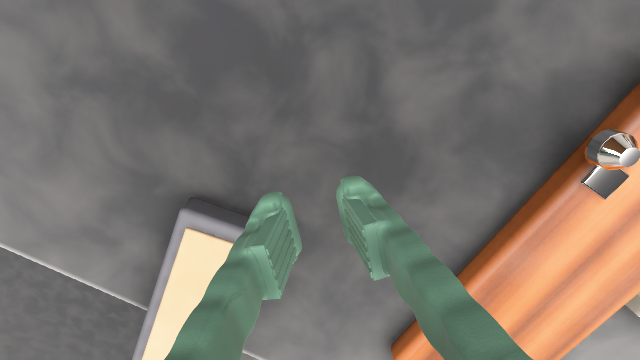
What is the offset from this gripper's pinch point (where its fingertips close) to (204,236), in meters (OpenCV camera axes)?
(-0.071, 0.019, 0.056)

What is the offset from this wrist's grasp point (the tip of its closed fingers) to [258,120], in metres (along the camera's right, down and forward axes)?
(-0.037, -0.053, 0.054)

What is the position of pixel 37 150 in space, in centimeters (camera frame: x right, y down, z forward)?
(-17.7, -1.8, 23.4)

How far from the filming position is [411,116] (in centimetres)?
23.2

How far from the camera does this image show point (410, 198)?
25.4cm

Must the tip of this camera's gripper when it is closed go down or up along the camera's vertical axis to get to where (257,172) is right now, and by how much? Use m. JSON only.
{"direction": "up", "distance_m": 0.022}

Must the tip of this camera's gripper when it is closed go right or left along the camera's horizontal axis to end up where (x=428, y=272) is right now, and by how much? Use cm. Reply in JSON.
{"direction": "right", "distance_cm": 3.2}

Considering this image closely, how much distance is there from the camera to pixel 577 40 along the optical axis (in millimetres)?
217

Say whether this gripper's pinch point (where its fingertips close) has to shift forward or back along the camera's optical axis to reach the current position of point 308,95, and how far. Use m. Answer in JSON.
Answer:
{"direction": "forward", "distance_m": 0.049}

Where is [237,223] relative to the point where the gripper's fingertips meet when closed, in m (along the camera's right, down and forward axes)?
(-0.052, 0.011, 0.063)

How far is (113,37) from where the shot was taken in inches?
8.25

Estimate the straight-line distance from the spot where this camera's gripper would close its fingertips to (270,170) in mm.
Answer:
78

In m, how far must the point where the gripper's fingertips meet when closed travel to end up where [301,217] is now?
0.083

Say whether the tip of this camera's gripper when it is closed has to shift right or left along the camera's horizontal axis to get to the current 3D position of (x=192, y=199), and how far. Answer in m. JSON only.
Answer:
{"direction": "left", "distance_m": 0.082}

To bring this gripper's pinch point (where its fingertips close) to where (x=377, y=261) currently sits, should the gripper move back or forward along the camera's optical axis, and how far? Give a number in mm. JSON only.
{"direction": "back", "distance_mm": 35}

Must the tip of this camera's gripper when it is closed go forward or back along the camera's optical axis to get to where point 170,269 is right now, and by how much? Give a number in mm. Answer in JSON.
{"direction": "forward", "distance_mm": 69}

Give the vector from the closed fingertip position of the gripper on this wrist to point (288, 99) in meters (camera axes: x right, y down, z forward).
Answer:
(-0.018, -0.065, 0.050)

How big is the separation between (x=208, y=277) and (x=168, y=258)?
1.12 inches

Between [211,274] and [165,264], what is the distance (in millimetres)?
31

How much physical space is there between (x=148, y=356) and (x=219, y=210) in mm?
125
